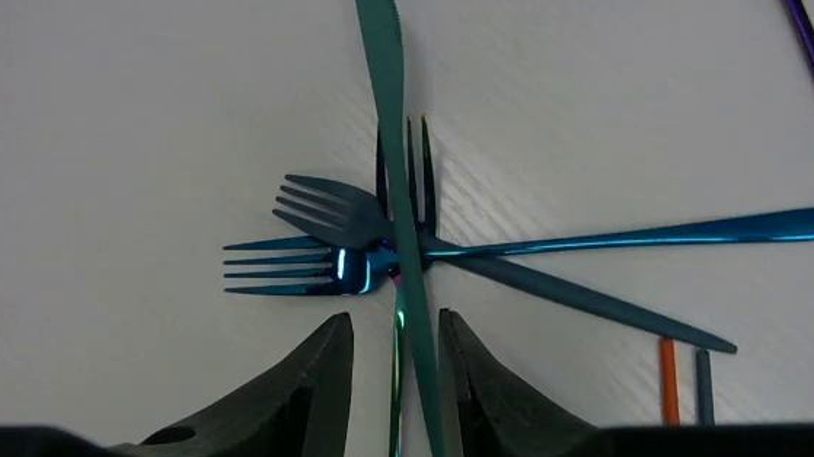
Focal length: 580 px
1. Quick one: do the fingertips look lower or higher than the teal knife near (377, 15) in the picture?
lower
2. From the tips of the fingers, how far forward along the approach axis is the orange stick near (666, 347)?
2 centimetres
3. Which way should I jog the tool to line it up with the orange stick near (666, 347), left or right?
right
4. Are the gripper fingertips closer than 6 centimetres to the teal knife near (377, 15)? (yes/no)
no
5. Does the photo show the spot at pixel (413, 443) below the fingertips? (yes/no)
yes
